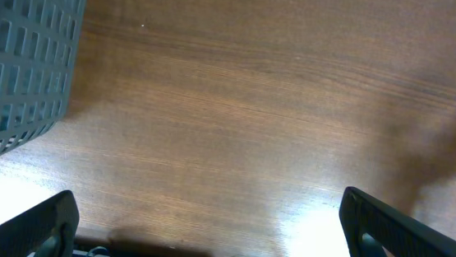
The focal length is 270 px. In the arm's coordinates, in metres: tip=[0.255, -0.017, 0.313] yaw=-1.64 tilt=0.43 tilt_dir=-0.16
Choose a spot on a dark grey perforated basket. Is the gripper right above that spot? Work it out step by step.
Dark grey perforated basket: pixel (4, 58)
Spot straight below the gripper: (201, 125)
Error right in the image ≈ -0.173 m
Error up in the image ≈ 0.073 m
Image right, in the arm's axes = (cos(yaw), sin(yaw)) = (cos(-1.64), sin(-1.64)) = (-0.069, -0.998)
Image up, in the arm's axes = (-sin(yaw), cos(yaw)) = (0.998, -0.069)
Move = error right · image right + error up · image up = -0.173 · (-0.069, -0.998) + 0.073 · (0.998, -0.069) = (0.085, 0.168) m
Target = tip + move = (0.255, -0.017) + (0.085, 0.168) = (0.340, 0.151) m
Length of the move = √(0.085² + 0.168²) = 0.188 m
Lined up (within 0.02 m)? 0.188 ≥ 0.02, so no
